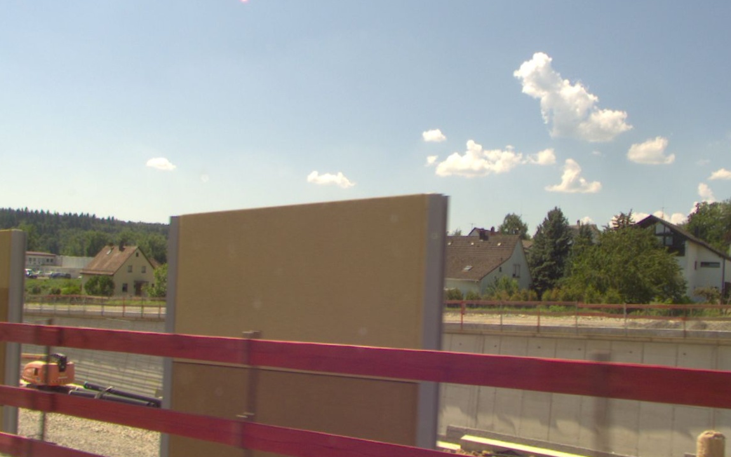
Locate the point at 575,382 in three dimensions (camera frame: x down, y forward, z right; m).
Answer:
(6.61, 27.86, 9.41)

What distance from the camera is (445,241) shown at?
8.60 metres

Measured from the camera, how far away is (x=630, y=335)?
26.9 metres

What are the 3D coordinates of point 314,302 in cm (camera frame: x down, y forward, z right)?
(107, 931, -77)

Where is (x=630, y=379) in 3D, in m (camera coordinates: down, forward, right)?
(6.24, 26.89, 11.38)

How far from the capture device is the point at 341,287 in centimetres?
910

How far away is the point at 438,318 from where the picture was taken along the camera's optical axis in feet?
27.3

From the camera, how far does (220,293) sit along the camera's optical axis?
10.3 meters

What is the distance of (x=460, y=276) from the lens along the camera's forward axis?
210 ft

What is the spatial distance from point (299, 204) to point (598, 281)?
51.7 metres

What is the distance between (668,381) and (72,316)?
4050cm

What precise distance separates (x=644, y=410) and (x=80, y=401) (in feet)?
85.8

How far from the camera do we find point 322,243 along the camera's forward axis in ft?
30.6

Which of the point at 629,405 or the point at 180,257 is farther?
the point at 629,405

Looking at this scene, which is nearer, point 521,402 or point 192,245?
point 192,245

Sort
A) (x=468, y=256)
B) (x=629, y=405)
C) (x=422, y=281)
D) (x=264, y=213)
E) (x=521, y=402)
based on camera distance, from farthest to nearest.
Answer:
(x=468, y=256) > (x=521, y=402) > (x=629, y=405) > (x=264, y=213) > (x=422, y=281)

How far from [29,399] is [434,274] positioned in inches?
1198

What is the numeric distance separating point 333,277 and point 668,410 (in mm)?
22110

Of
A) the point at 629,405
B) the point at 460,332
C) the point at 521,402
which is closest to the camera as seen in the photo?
the point at 629,405

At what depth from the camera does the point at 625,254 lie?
185 feet

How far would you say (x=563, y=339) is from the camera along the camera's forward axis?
2869cm

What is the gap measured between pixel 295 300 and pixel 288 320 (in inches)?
12.8

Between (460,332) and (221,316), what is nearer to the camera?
(221,316)
